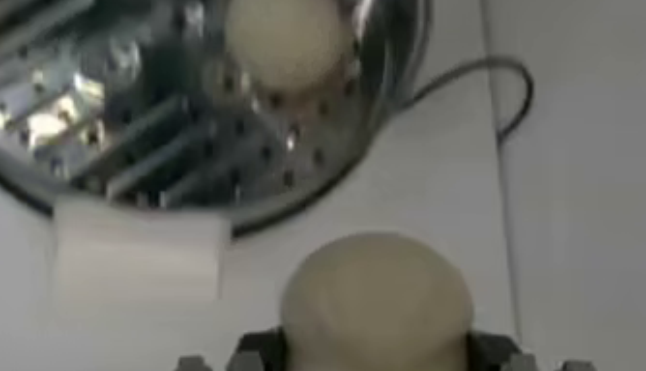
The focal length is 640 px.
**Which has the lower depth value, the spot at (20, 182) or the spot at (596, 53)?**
Looks like the spot at (20, 182).

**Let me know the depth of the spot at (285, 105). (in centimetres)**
That's 41.4 cm.

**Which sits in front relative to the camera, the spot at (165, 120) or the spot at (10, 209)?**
The spot at (165, 120), it seems.

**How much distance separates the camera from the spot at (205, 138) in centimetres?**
Close to 39.7 cm.

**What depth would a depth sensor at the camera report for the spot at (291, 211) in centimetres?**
Approximately 37.0 cm.

